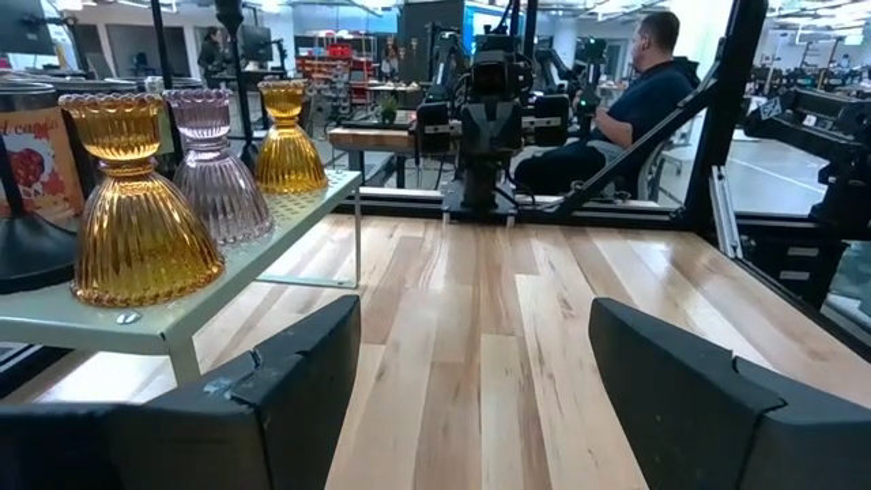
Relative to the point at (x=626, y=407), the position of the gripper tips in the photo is higher.
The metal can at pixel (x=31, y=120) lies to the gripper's left.
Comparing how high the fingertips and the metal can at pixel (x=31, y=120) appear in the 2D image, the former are lower.
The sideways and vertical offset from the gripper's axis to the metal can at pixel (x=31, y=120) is 25.1 centimetres left and 3.9 centimetres up.
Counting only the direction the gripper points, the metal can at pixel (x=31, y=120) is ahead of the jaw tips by 17.0 centimetres.
